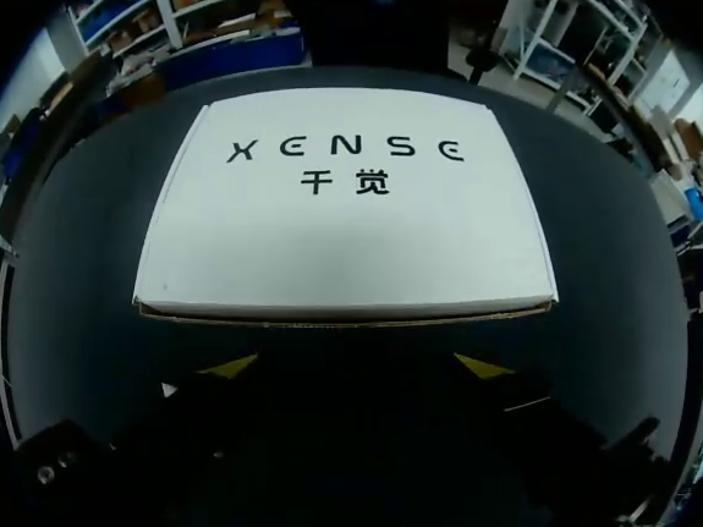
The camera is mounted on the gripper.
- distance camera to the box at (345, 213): 0.11 metres
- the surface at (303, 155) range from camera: 0.11 metres
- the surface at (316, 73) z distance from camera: 0.22 metres
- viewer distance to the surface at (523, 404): 0.06 metres
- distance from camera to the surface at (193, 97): 0.21 metres
